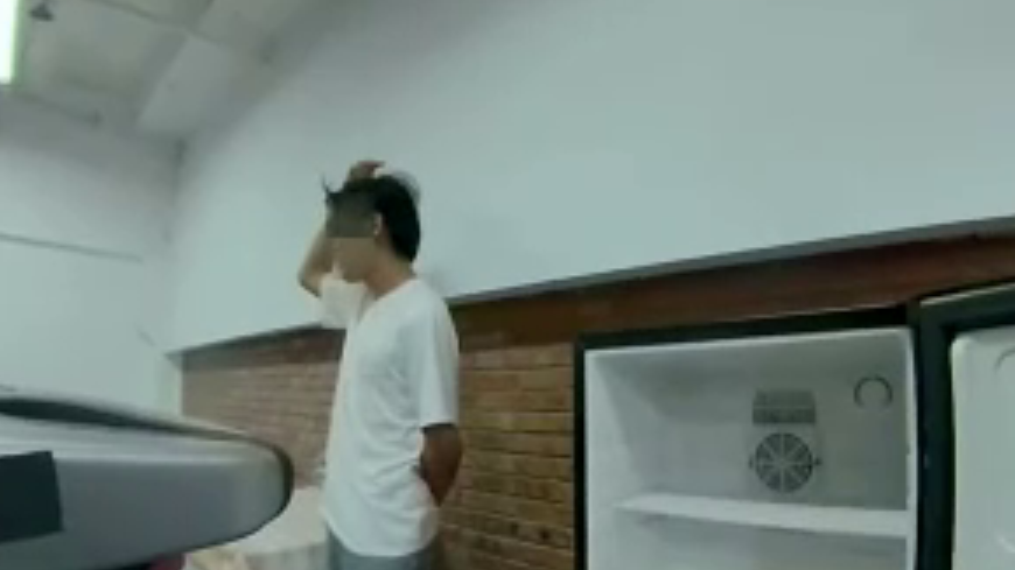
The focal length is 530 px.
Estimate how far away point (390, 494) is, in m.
1.142
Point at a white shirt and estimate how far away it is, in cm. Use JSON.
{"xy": [400, 351], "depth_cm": 116.1}
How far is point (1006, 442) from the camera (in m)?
0.327
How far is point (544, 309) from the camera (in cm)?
139.8
